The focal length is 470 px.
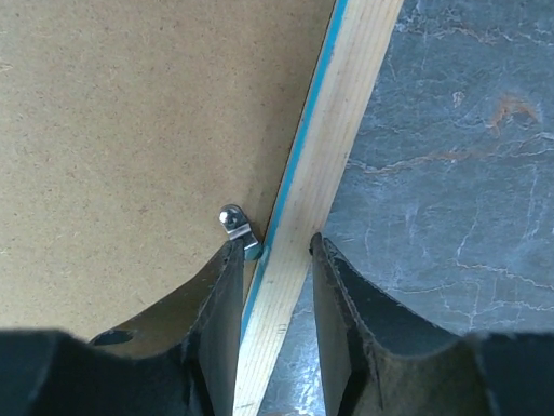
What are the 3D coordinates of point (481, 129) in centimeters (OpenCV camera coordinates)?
(7.0, -2.7, 15.7)

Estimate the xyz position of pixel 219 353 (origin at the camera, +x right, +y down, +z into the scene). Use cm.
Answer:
(-1.1, 2.7, 8.8)

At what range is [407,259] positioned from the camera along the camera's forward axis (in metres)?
0.180

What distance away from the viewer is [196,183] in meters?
0.149

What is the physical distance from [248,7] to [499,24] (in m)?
0.078

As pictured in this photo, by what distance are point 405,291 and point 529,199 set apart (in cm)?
5.9

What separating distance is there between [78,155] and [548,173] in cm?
16.2

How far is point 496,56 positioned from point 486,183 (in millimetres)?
45

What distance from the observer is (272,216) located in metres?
0.156

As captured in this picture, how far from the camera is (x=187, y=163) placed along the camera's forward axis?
5.73 inches

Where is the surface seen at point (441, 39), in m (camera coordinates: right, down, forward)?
(0.051, -0.052, 0.141)

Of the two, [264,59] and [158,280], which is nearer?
[264,59]

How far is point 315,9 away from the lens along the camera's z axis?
0.430 ft

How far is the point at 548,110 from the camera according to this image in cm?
15.7

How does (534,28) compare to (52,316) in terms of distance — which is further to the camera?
(52,316)

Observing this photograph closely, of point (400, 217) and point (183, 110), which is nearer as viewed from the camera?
point (183, 110)

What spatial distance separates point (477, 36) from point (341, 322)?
10.8cm

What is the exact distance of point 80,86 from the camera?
0.429 ft

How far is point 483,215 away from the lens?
0.175m

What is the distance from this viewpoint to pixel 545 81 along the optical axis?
0.152 metres

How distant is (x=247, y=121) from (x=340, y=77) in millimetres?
31
